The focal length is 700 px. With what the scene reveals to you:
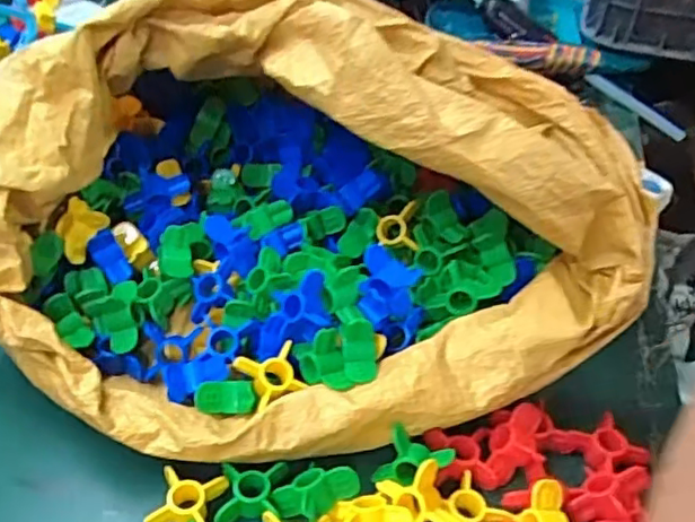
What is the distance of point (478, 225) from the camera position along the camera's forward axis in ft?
1.83

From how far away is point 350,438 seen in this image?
0.45 m

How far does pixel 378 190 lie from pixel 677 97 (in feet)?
2.65

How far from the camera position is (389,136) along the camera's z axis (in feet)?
1.55

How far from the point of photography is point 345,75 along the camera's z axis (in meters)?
0.48

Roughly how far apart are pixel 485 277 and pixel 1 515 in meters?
0.37

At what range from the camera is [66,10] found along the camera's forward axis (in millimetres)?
833

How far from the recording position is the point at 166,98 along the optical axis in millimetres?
633

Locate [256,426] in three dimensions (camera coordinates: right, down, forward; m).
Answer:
(-0.056, 0.103, 0.429)

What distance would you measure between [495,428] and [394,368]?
0.09 m

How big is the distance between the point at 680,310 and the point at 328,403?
2.621ft

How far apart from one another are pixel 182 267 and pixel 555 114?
0.30 meters

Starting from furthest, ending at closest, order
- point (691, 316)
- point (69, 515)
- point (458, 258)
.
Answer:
point (691, 316), point (458, 258), point (69, 515)

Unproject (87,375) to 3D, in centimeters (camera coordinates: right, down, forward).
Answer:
(-16.0, 7.0, 42.2)

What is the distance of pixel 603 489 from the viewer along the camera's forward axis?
0.44m

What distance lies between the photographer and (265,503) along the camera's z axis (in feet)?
1.38

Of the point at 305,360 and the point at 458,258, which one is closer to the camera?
the point at 305,360

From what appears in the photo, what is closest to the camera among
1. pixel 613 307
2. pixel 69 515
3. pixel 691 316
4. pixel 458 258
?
pixel 69 515

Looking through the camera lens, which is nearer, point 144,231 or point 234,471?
point 234,471

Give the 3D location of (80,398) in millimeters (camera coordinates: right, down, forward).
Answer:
(-162, 83, 417)

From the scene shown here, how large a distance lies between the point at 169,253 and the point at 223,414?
13.0 cm

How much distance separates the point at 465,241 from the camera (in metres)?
0.54

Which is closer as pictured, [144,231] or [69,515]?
[69,515]
